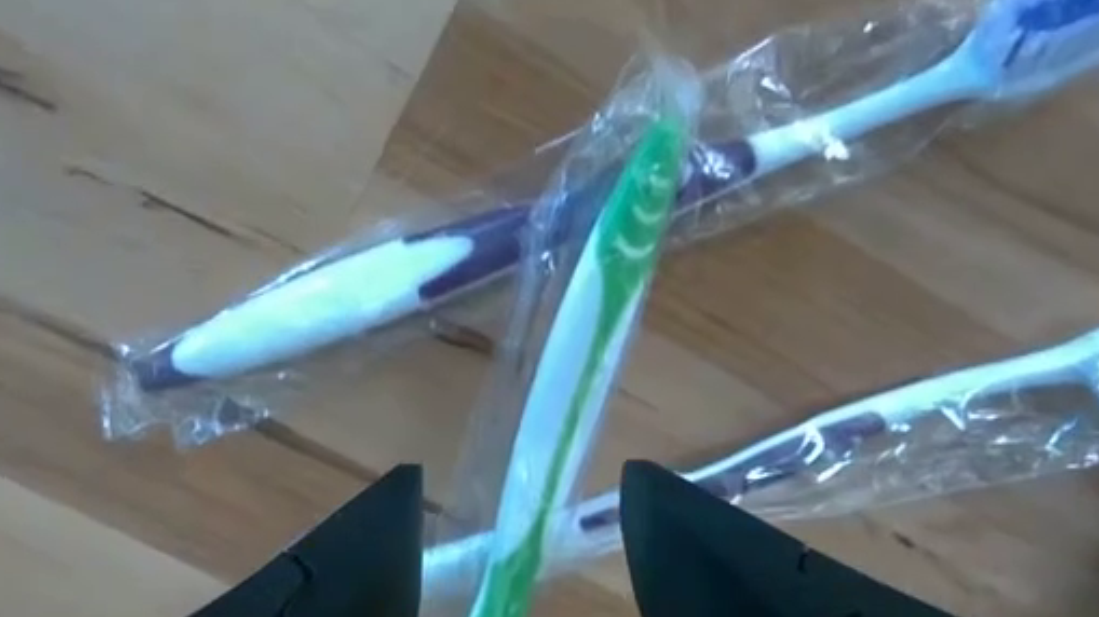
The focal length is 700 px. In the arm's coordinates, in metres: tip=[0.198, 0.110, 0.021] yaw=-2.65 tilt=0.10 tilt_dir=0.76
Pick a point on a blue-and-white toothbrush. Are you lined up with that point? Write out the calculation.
Blue-and-white toothbrush: at (337, 303)
Spot straight below the gripper: (536, 423)
Gap right in the picture ≈ -0.035 m
Gap up in the picture ≈ 0.022 m
Picture right, in the arm's axes = (cos(yaw), sin(yaw)) = (cos(-2.65), sin(-2.65)) = (-0.882, -0.472)
Picture up, in the arm's axes = (-sin(yaw), cos(yaw)) = (0.472, -0.882)
Move = gap right * picture right + gap up * picture up = -0.035 * (-0.882, -0.472) + 0.022 * (0.472, -0.882) = (0.041, -0.003) m
New position = tip + move = (0.198, 0.110) + (0.041, -0.003) = (0.239, 0.107) m
Distance to move = sqrt(0.041^2 + (-0.003)^2) = 0.041 m
Lined up (within 0.02 m)? 0.041 >= 0.02, so no
